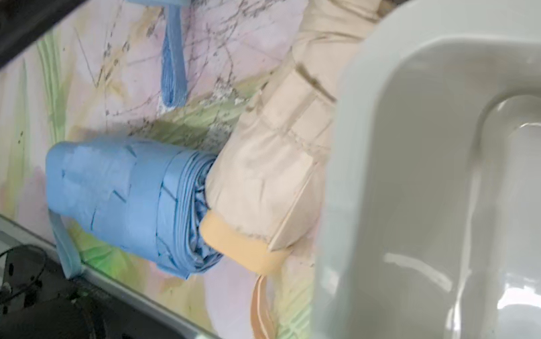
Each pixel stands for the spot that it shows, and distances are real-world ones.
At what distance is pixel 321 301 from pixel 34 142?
1.324ft

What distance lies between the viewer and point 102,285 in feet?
1.372

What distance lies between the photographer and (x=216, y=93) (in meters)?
0.334

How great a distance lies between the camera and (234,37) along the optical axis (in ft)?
1.052

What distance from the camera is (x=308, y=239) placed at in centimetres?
29.7

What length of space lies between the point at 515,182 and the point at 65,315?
1.104 ft

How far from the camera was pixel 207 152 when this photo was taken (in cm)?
34.3

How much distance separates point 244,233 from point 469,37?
0.200 metres

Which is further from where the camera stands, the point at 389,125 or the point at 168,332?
the point at 168,332

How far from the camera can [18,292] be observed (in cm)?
44.8

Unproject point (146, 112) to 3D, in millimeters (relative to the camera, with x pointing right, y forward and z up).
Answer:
(-87, 377, 42)

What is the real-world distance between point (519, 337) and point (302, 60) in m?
0.174

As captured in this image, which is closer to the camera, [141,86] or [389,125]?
[389,125]

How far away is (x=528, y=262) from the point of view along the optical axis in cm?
21.0

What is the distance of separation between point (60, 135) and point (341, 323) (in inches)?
14.84

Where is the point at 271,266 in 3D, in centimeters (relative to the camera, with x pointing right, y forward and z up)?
(0.4, 28.5, -5.3)

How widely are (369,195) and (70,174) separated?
1.024 feet

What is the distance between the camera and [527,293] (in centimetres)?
21.2

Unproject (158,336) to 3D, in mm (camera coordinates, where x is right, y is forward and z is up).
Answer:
(-73, 371, -110)

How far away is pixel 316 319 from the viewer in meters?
0.120
